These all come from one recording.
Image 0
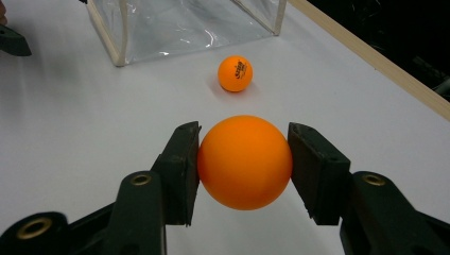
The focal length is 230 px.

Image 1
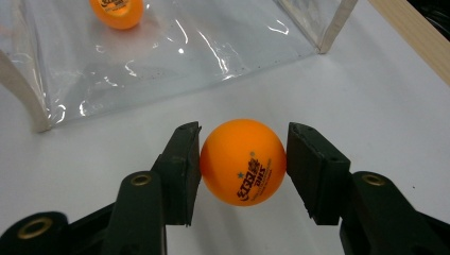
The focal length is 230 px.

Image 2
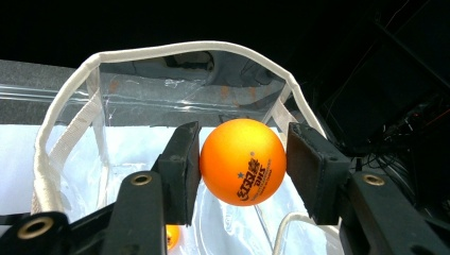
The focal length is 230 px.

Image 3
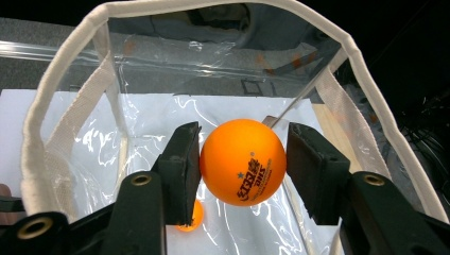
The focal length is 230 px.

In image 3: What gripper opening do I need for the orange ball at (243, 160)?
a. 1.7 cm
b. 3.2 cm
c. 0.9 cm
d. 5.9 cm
b.
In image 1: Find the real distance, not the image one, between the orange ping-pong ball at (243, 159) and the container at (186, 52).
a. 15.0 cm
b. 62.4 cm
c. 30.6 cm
a.
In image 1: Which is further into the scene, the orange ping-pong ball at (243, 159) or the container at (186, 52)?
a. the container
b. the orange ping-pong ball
a.
